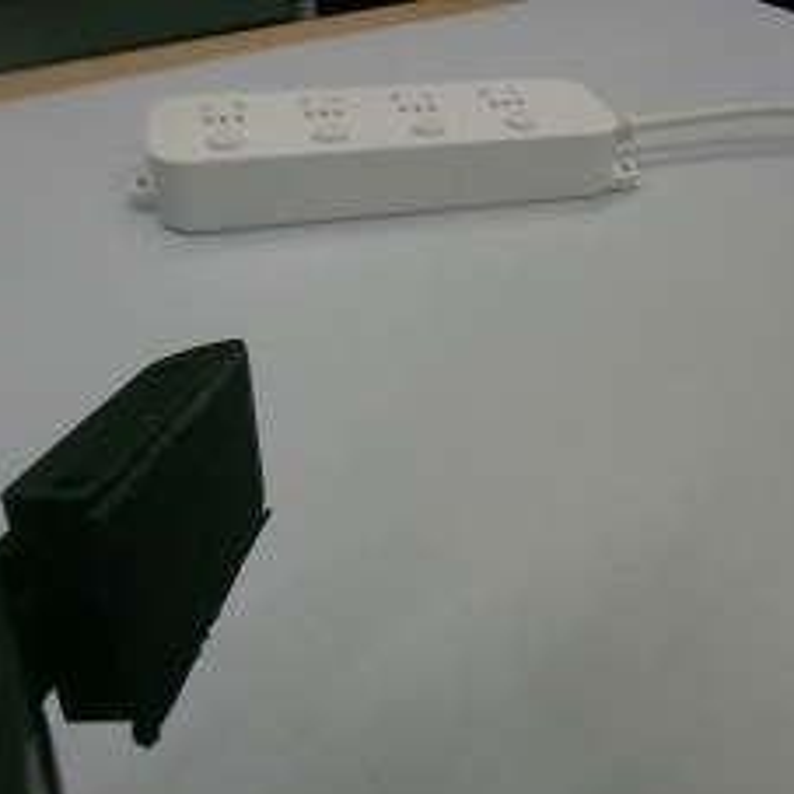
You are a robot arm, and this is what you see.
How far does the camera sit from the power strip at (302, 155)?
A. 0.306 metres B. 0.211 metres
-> A.
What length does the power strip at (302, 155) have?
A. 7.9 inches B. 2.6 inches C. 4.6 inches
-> A.
